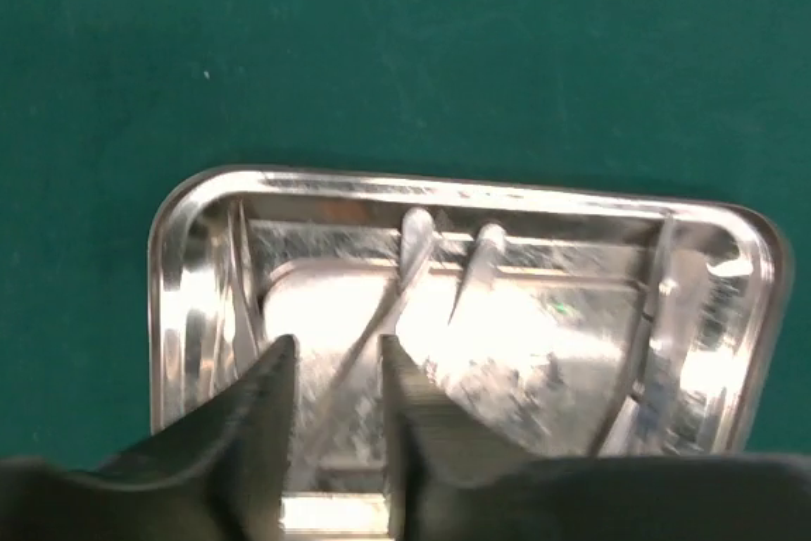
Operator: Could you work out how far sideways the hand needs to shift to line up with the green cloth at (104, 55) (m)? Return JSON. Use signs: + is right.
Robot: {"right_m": -0.081}
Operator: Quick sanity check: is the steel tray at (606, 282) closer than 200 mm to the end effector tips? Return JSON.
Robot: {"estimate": true}
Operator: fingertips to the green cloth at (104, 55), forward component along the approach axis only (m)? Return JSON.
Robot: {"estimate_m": 0.092}
